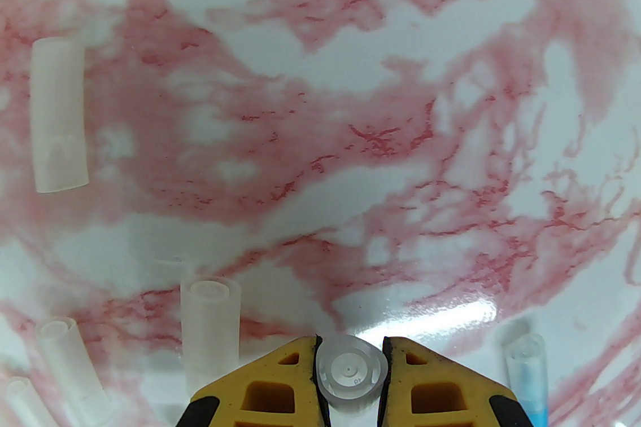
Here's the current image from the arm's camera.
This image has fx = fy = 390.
<question>How far does the round translucent cap near (352, 368) sit from the gripper fingertips?</question>
<answer>0.8 inches.</answer>
